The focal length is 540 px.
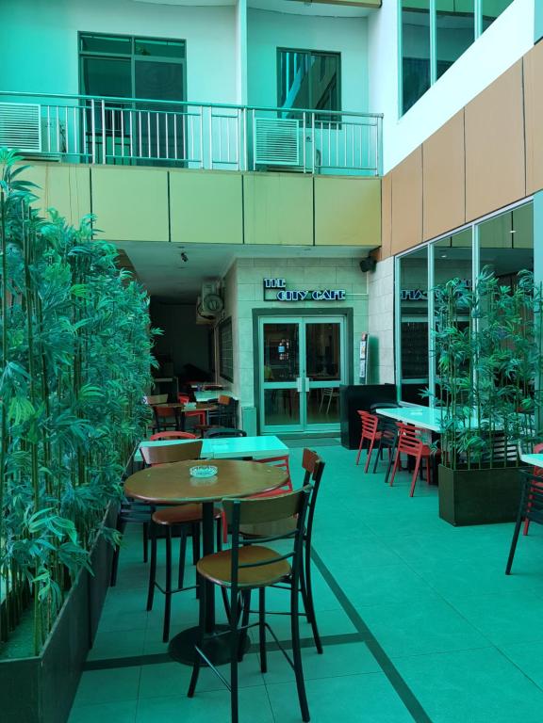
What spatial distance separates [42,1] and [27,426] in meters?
10.2

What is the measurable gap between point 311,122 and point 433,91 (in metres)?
2.71

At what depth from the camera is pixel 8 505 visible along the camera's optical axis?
6.70 ft

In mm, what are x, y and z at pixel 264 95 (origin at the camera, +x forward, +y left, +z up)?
(9828, 129, 4854)

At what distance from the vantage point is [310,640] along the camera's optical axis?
9.41ft

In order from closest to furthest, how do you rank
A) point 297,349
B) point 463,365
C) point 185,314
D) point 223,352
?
point 463,365
point 297,349
point 223,352
point 185,314

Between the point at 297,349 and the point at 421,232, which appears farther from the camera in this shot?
the point at 297,349

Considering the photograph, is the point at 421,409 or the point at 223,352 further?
the point at 223,352

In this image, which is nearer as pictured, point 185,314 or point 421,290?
point 421,290

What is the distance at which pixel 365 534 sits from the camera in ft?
14.9

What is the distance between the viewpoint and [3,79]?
931 cm

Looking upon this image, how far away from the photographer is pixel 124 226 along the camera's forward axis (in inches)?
318

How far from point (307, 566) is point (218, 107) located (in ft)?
25.3

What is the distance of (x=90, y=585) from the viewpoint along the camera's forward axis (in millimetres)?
2881

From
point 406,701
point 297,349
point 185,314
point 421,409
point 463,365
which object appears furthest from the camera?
point 185,314

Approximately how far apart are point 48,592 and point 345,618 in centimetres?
174

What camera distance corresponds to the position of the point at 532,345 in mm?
4730

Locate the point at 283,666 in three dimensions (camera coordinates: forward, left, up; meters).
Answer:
(2.65, -0.06, -1.50)

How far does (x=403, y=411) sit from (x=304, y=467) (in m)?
3.75

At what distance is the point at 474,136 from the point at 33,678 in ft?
20.9

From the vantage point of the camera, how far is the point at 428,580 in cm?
357

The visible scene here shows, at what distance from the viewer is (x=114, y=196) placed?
800 cm

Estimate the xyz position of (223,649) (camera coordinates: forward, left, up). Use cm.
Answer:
(277, 24, -148)
